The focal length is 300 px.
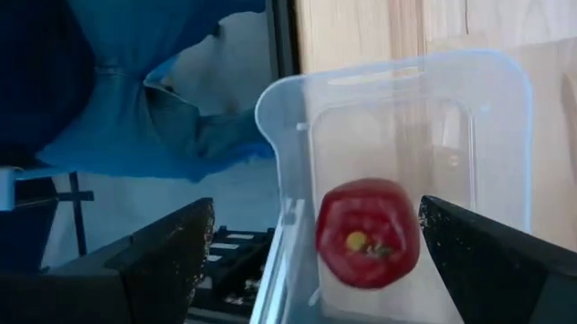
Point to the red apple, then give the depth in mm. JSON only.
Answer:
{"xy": [368, 232], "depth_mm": 165}

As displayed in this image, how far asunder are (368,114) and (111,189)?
1759 mm

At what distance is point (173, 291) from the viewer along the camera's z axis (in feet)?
0.242

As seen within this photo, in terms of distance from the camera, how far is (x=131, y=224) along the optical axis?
1647 millimetres

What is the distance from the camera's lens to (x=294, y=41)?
10.06 inches

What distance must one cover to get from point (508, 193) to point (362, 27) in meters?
0.161

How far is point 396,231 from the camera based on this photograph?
157 mm

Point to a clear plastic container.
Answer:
[398, 98]

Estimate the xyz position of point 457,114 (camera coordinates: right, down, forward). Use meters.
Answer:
(0.122, -0.034, 0.210)

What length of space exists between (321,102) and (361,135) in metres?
0.044

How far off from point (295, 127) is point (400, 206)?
10.9 centimetres

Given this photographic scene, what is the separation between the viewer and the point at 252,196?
1106 mm

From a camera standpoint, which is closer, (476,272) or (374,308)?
(476,272)

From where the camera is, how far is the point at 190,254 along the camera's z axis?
8.2 cm

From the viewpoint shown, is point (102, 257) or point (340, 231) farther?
point (340, 231)

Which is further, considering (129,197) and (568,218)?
(129,197)

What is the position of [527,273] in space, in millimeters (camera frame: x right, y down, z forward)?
(53, 25, 65)

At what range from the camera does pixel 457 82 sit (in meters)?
0.208

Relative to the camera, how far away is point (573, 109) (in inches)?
7.22
